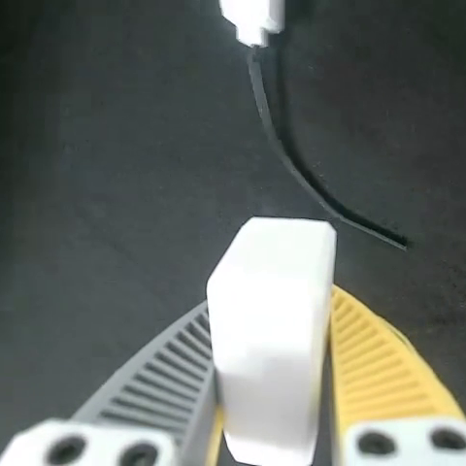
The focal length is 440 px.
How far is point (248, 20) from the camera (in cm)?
21.1
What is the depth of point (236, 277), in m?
0.09
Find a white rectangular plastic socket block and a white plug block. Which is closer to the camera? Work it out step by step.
White rectangular plastic socket block: at (270, 283), depth ≈ 8.9 cm
White plug block: at (257, 18), depth ≈ 20.6 cm
Compare the depths: 8.9 < 20.6
Closer: white rectangular plastic socket block
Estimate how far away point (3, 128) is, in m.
0.31
